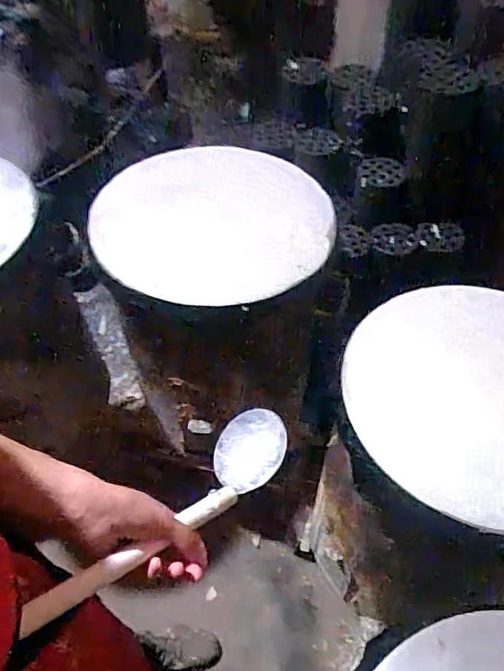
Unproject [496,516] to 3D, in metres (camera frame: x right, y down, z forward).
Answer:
(0.263, 0.196, 0.531)

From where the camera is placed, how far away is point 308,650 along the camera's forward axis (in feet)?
3.63

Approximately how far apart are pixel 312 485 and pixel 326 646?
44.4cm

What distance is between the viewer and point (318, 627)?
3.752 feet

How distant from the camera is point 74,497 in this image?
41.2 centimetres

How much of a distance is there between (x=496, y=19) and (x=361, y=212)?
38.2cm

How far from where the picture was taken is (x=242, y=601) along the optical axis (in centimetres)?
118.9

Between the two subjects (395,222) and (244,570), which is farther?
(244,570)

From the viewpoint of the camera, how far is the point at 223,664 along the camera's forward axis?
3.539ft

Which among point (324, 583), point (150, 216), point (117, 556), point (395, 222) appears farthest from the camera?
point (324, 583)

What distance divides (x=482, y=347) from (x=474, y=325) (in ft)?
0.12

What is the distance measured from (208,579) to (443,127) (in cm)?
106.8

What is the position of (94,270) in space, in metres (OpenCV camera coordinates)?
(-0.258, -0.100, 0.890)

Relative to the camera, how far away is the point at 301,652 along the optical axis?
3.624 feet

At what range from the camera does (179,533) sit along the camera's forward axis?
1.473ft

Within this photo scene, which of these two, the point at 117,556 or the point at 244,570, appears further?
the point at 244,570

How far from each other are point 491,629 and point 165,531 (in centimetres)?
33.0

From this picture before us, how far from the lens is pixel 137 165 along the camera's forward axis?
2.909 ft

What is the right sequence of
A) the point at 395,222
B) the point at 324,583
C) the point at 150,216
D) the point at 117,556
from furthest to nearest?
the point at 324,583
the point at 395,222
the point at 150,216
the point at 117,556

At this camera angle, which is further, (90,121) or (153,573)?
(90,121)

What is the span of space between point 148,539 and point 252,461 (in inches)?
6.29

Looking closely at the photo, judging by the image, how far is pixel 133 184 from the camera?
0.90 m

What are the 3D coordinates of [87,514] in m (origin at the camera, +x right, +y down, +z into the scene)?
(-0.133, 0.146, 0.411)
